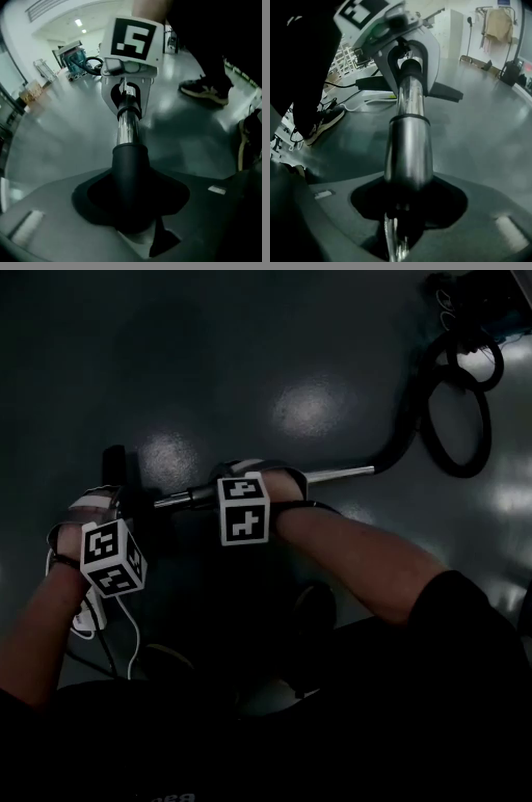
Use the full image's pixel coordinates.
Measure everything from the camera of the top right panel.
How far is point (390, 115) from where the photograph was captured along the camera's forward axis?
300 mm

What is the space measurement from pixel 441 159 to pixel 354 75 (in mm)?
1542

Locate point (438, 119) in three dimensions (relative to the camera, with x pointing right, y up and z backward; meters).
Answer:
(0.131, 0.043, -0.249)

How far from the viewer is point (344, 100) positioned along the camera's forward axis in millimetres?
486

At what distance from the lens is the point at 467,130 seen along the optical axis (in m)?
0.201

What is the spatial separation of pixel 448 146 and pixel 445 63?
4.131ft

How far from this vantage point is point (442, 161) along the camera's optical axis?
17.3 centimetres

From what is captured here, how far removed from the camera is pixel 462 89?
1.100 feet

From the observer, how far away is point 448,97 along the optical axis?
0.135m

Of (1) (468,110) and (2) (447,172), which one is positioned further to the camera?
(1) (468,110)

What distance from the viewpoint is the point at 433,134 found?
0.721ft

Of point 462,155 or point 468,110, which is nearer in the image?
point 462,155

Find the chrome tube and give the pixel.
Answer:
[408, 149]

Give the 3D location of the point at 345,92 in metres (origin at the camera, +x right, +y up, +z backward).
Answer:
(-0.501, 0.335, -0.580)

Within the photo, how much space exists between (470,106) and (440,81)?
0.272 metres

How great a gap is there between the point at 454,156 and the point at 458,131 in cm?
8.5

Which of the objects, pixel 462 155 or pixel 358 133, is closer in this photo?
pixel 462 155

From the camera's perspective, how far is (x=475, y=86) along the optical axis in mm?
352
